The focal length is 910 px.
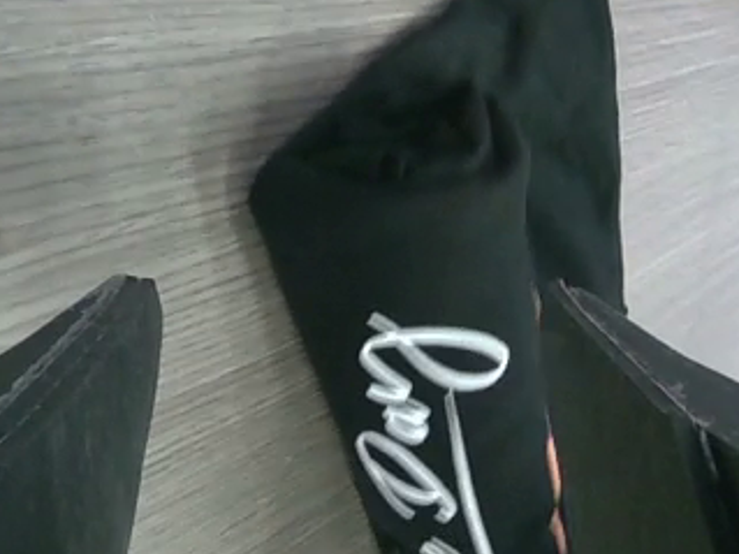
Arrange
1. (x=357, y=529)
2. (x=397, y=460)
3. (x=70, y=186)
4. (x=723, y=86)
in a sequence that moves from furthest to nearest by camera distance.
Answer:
(x=723, y=86) → (x=357, y=529) → (x=397, y=460) → (x=70, y=186)

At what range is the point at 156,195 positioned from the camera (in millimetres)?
183

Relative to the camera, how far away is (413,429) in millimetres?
208

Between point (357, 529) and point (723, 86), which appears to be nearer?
point (357, 529)

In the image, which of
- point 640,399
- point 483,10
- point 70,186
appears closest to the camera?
point 640,399

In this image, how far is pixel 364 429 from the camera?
0.217m

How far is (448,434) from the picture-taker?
0.676 ft

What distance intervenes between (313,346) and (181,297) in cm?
3.4

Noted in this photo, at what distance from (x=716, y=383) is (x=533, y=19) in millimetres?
174

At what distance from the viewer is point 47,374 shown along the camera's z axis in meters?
0.101

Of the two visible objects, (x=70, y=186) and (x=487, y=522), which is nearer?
(x=70, y=186)

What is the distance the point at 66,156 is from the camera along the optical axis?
0.164 meters

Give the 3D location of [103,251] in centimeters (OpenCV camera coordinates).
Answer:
(-5.2, -0.5, 17.7)

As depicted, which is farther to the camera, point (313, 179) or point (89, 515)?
point (313, 179)

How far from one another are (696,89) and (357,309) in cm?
25.5

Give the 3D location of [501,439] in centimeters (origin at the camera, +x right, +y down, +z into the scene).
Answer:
(3.0, 3.6, 20.9)

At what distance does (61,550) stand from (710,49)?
1.190ft

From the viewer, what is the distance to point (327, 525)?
0.262 metres

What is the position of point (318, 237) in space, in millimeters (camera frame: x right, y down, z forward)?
(-11, -8, 190)

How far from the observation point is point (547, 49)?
260 mm

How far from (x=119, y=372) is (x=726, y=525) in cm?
7.8

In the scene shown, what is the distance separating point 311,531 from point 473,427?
74mm

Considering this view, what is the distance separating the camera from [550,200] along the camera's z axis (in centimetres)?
28.5
